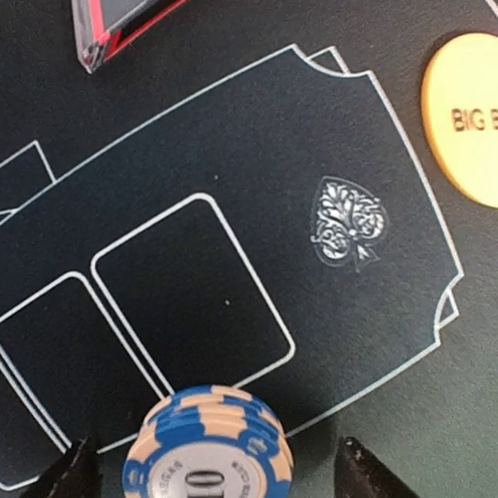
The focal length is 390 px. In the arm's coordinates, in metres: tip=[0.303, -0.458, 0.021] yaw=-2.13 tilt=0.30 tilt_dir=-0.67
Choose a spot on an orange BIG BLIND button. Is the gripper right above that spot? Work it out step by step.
Orange BIG BLIND button: pixel (486, 107)
Spot straight below the gripper: (216, 462)
Error right in the image ≈ 0.074 m
Error up in the image ≈ 0.092 m
Image right, in the arm's axes = (cos(yaw), sin(yaw)) = (cos(-2.13), sin(-2.13)) = (-0.531, -0.848)
Image up, in the arm's axes = (-sin(yaw), cos(yaw)) = (0.848, -0.531)
Move = error right · image right + error up · image up = 0.074 · (-0.531, -0.848) + 0.092 · (0.848, -0.531) = (0.039, -0.112) m
New position = tip + move = (0.303, -0.458) + (0.039, -0.112) = (0.342, -0.570) m
Length of the move = √(0.039² + (-0.112)²) = 0.119 m
Lined up (within 0.02 m)? 0.119 ≥ 0.02, so no
